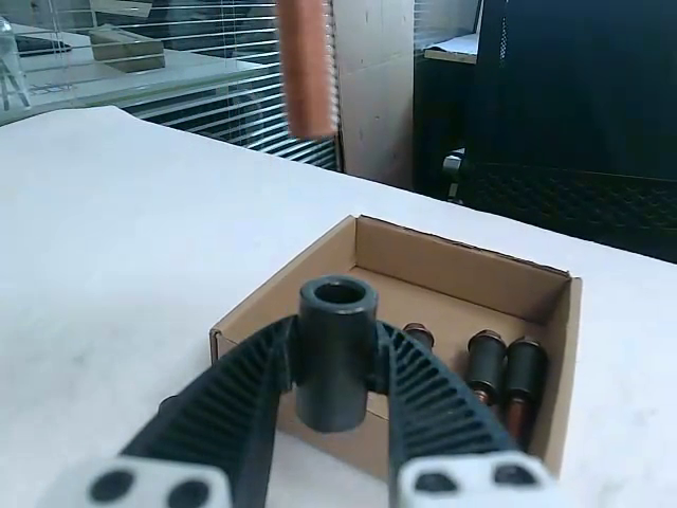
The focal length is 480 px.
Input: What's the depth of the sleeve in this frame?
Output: 11.2 cm
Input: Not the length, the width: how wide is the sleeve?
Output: 1.9 cm
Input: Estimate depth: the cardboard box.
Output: 31.4 cm
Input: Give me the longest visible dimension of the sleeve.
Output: 4.1 cm
